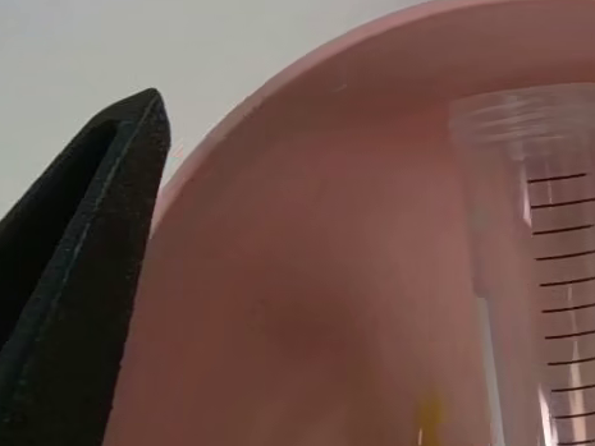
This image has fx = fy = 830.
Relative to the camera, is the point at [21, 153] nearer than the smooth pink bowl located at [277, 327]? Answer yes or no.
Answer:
no
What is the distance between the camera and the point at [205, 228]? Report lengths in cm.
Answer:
14.6 centimetres
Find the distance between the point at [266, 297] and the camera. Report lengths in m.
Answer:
0.167 metres
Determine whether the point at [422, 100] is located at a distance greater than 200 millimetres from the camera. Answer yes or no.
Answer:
no
